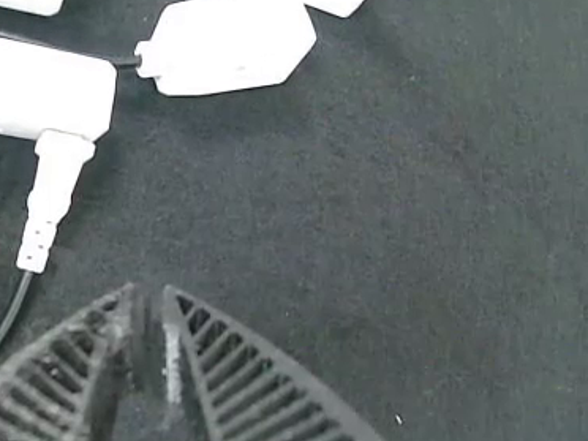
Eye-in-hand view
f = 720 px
### distance camera the lowest socket @ column 13, row 86
172 mm

### Distance from camera to the surface at column 354, row 361: does it exceed 200 mm? (Y/N)
Y

### Guess how far the surface at column 228, row 177 is from the lens.
228 mm

